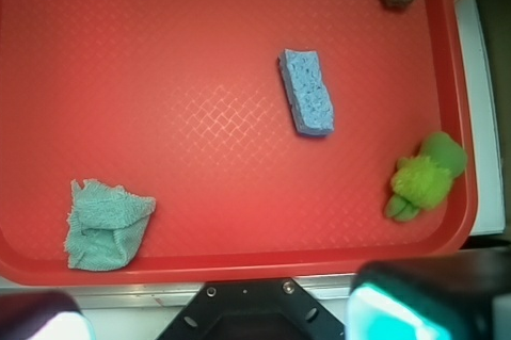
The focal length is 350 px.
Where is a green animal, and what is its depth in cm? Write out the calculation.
Position in the image: (422, 181)
Edge pixels: (385, 215), (456, 144)
Apparent size = sqrt((456 - 385)**2 + (215 - 144)**2) = 100 px
Actual size ~ 7.8 cm
Distance from the camera = focal length * actual size / apparent size = 350 * 7.8 / 100 = 27.3 cm
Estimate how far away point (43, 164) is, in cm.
28.5
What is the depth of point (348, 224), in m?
0.288
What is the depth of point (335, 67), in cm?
29.5
